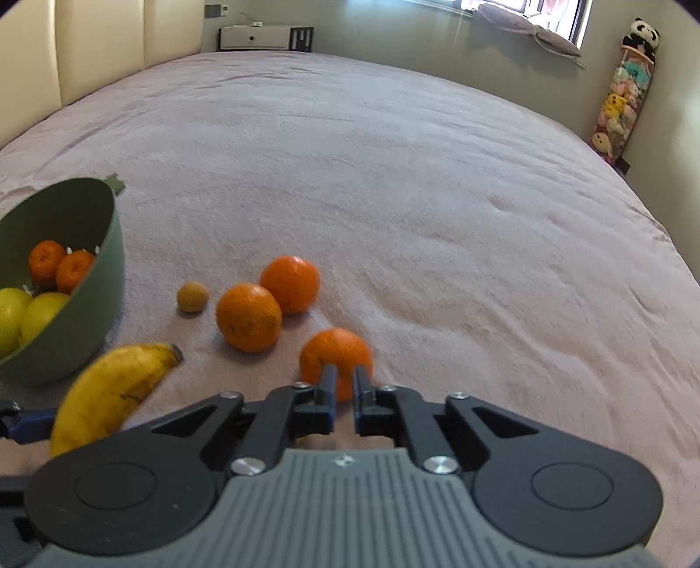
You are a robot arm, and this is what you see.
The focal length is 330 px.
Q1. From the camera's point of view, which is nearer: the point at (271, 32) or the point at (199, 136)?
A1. the point at (199, 136)

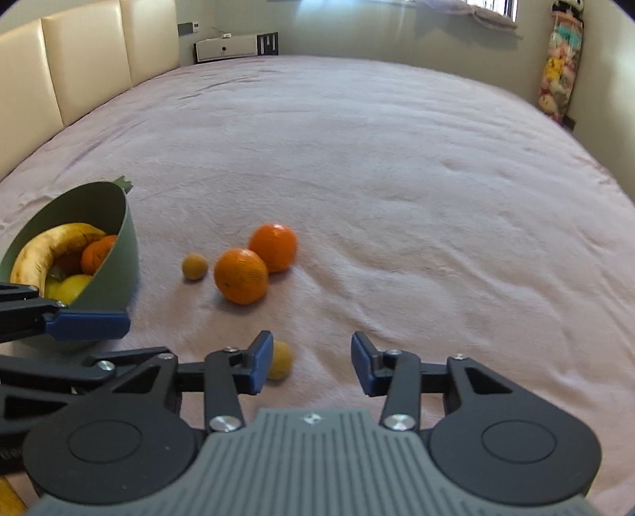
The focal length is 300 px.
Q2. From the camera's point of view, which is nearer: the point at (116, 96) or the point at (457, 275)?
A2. the point at (457, 275)

